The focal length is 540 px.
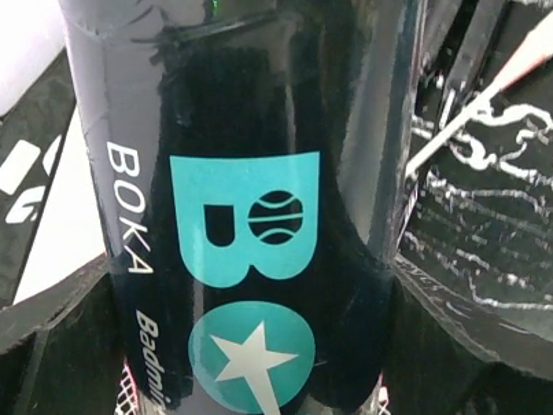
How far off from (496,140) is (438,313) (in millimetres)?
361

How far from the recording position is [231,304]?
9.8 centimetres

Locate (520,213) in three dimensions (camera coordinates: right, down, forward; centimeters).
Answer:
(17.7, 0.4, 39.2)

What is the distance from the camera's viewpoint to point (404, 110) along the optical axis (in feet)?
0.324

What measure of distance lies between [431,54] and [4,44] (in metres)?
0.483

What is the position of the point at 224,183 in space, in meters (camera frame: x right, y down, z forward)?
(-0.009, -0.004, 0.088)

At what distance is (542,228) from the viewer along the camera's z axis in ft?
1.253

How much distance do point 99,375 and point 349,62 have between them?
0.079 meters

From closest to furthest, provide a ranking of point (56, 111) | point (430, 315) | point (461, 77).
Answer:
point (430, 315), point (461, 77), point (56, 111)

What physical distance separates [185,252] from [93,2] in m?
0.044

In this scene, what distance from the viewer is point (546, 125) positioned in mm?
411

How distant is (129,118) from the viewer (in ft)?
0.287

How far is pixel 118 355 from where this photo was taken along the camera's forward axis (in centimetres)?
12.4

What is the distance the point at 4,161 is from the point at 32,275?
0.597 feet

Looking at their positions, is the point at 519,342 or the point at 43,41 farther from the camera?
the point at 43,41

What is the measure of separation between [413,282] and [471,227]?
1.004ft

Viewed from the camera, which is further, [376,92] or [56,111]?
[56,111]

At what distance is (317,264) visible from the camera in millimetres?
99

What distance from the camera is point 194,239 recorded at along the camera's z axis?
3.68 inches

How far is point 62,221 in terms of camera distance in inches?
20.10

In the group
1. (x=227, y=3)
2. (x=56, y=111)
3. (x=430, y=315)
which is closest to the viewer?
(x=227, y=3)

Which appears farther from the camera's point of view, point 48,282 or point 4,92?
point 4,92

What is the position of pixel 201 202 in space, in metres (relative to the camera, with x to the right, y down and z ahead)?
(-0.013, -0.001, 0.090)
